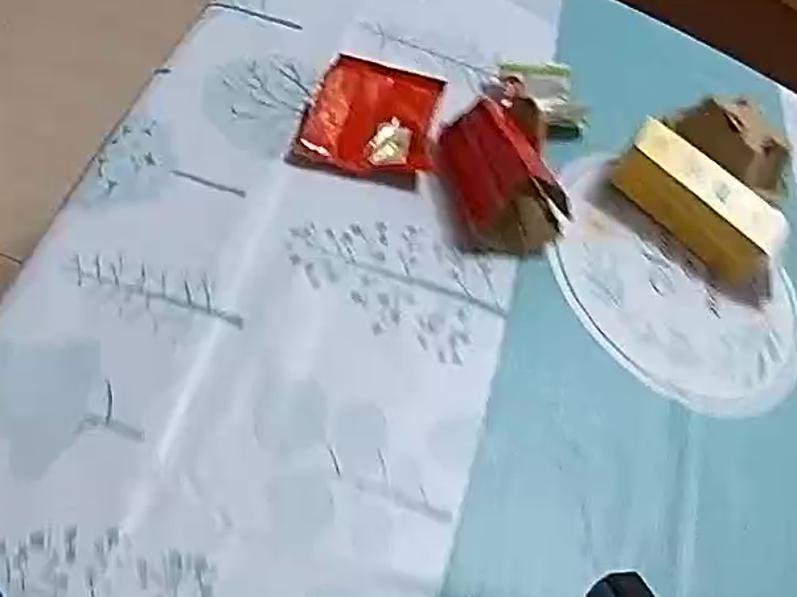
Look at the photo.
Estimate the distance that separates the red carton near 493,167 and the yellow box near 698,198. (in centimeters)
They're about 14.6 centimeters apart.
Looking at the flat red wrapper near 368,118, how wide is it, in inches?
3.0 inches
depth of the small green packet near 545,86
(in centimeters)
Approximately 51.9 centimeters.
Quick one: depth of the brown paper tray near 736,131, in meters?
That's 0.508 meters.
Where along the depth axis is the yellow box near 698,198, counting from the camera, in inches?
18.1 inches from the camera.
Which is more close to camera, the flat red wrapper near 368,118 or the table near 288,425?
That's the table.
